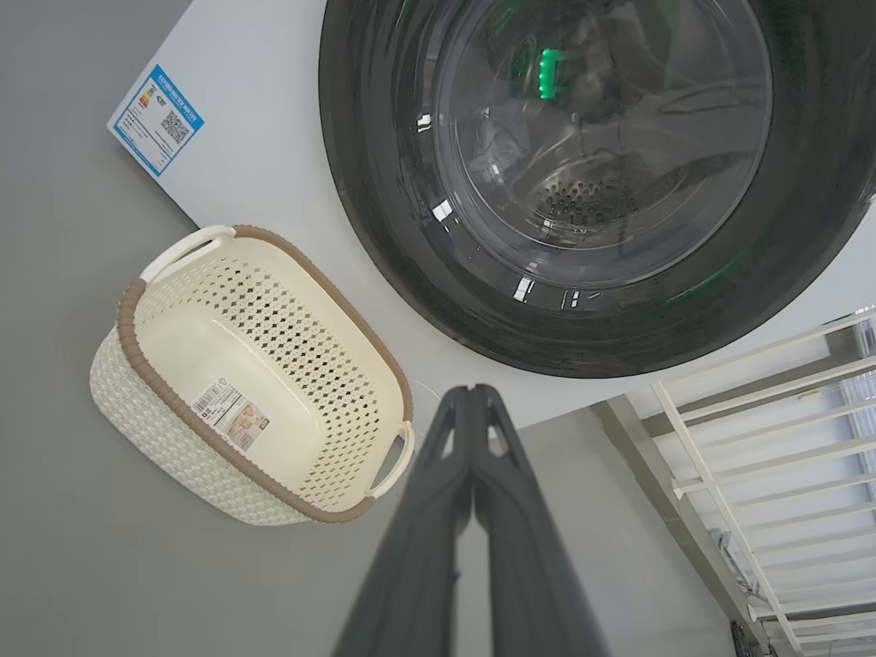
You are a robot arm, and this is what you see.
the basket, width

0.272 m

